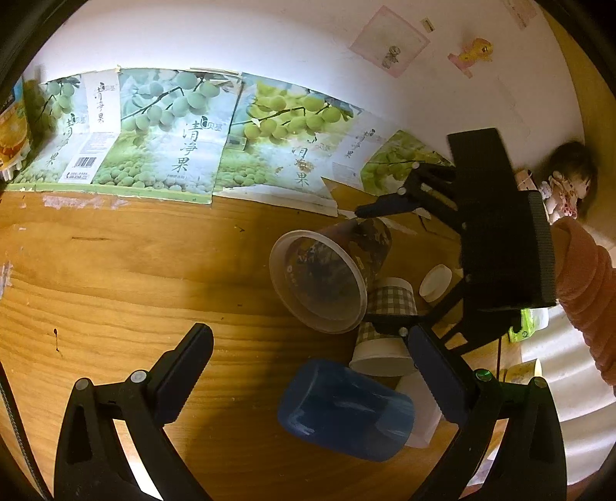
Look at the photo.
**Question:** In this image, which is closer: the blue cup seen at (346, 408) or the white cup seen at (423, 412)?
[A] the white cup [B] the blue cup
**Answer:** B

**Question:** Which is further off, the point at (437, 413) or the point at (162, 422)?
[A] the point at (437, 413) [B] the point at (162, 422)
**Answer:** A

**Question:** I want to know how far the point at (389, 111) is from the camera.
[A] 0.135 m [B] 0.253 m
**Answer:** B

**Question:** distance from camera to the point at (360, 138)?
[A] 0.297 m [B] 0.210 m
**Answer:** A

